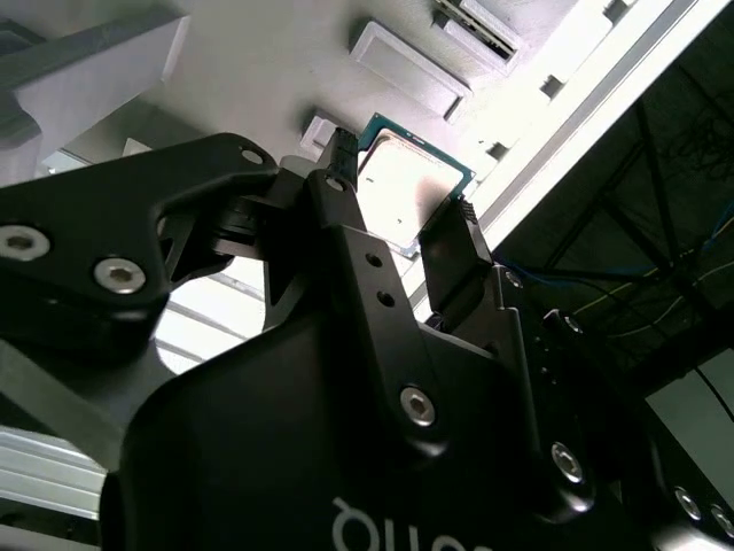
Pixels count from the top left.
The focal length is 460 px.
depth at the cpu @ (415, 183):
0.151 m
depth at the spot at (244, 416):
0.061 m
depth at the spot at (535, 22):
0.202 m
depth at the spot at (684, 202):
1.193 m
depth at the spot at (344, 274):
0.085 m
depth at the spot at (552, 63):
0.219 m
